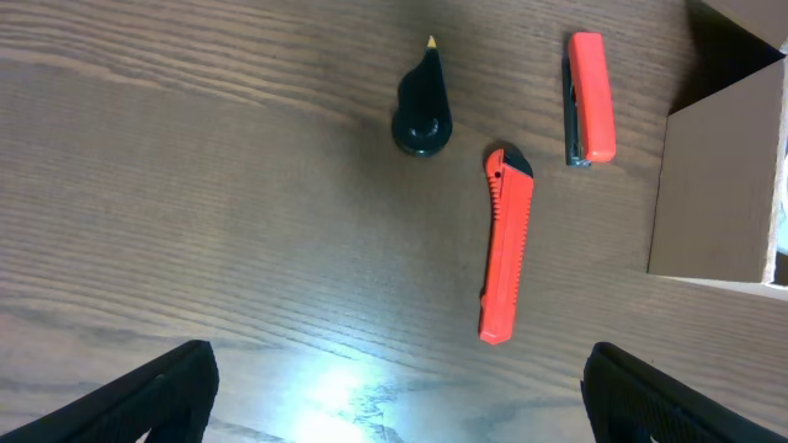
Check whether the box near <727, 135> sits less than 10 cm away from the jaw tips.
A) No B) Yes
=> A
